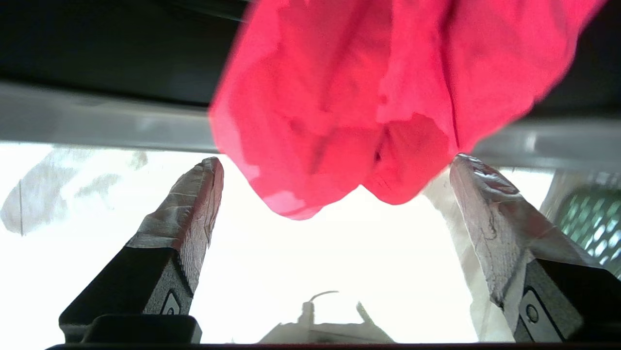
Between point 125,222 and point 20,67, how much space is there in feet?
1.95

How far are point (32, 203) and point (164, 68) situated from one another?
29.35 inches

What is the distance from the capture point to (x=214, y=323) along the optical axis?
0.68m

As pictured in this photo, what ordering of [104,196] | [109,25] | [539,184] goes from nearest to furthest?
[109,25] → [539,184] → [104,196]

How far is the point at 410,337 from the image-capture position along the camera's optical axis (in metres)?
0.62

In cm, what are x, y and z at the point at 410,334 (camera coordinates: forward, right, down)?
(62.1, 19.9, 31.7)

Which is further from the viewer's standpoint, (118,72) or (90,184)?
(90,184)

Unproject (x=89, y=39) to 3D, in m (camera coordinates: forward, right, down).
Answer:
(0.178, -0.127, -0.078)

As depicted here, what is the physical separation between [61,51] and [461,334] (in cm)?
72.2

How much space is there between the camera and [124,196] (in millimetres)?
671

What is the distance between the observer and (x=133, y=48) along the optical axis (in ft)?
0.63

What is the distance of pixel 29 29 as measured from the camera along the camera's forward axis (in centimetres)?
16.4

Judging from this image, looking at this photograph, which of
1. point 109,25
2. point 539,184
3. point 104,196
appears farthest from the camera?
point 104,196

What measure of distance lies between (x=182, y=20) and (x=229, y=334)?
65.4 centimetres

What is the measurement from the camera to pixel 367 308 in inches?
24.66

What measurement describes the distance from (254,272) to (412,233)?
32.7cm

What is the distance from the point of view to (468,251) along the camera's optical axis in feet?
1.92

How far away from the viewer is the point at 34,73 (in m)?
0.17

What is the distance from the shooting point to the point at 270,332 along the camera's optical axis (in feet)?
2.17

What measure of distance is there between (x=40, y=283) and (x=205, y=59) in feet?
2.73

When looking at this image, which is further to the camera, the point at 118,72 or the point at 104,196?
the point at 104,196

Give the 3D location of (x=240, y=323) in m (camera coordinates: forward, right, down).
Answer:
(0.669, -0.151, 0.316)
